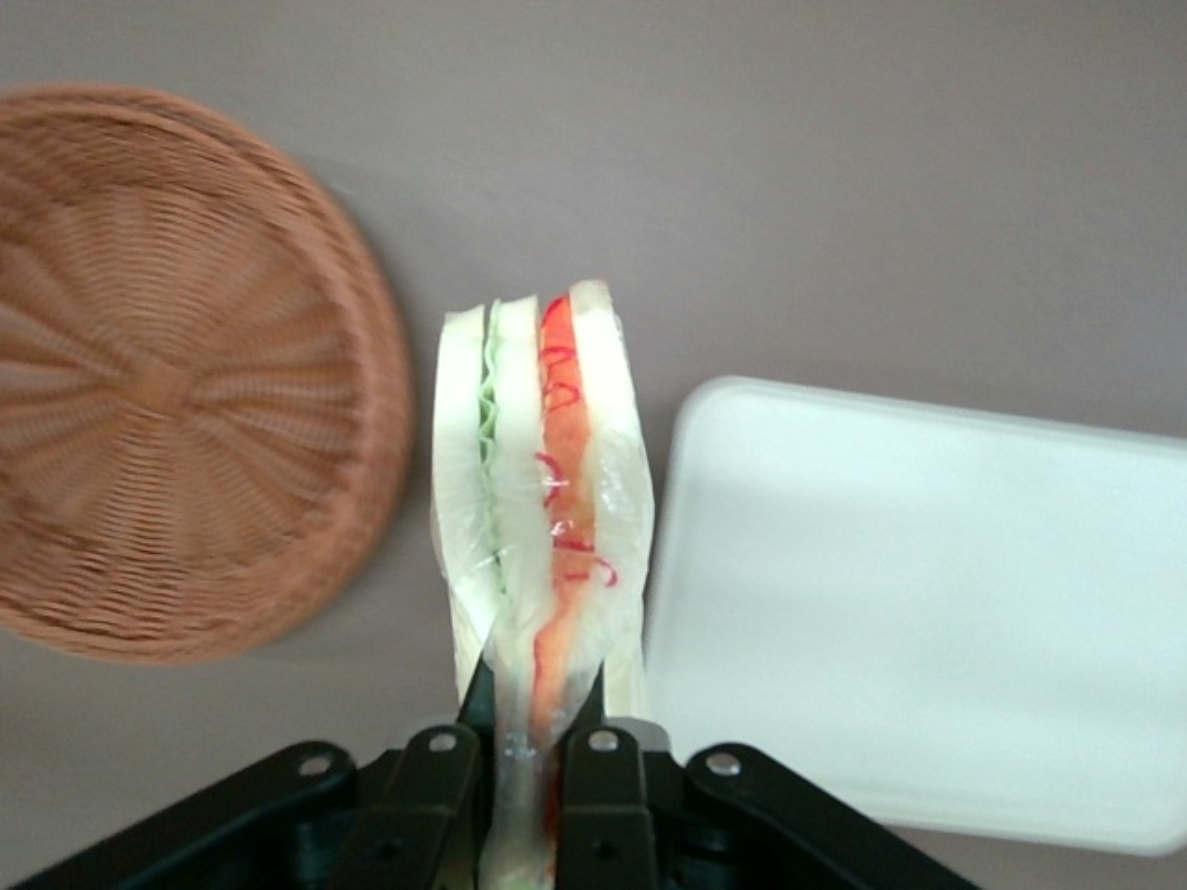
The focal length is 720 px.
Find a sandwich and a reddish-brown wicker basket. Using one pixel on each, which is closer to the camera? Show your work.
Sandwich: at (538, 503), depth ≈ 15.4 cm
Reddish-brown wicker basket: at (169, 371), depth ≈ 40.1 cm
Depths: 15.4 < 40.1
Answer: sandwich
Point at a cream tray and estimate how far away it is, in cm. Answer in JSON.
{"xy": [928, 612], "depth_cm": 44.6}
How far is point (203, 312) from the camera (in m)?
0.395
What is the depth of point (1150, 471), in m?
0.434
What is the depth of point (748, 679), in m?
0.450
